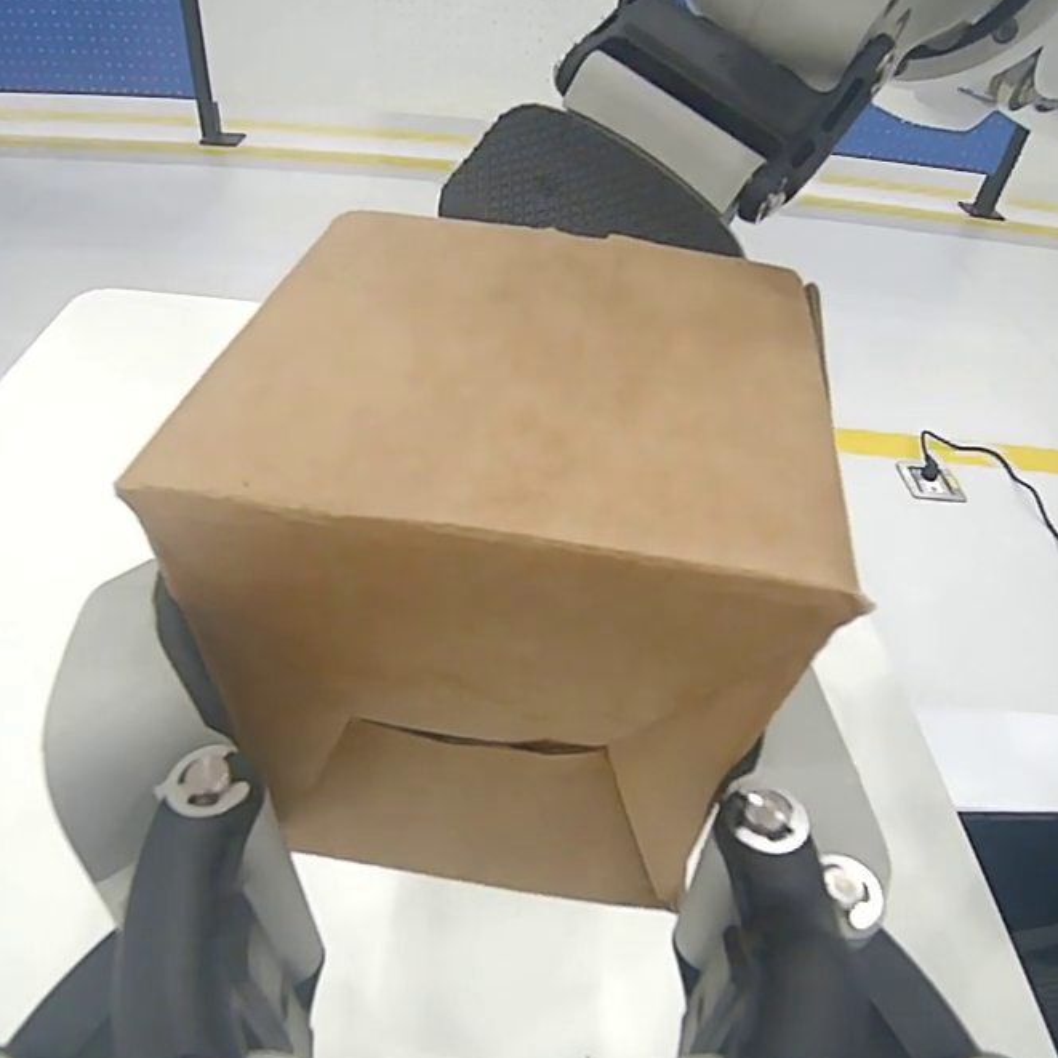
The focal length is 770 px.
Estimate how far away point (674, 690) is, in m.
0.10
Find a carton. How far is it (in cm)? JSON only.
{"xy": [503, 469], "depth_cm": 8.7}
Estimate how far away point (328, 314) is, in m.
0.11
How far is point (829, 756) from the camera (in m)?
0.10
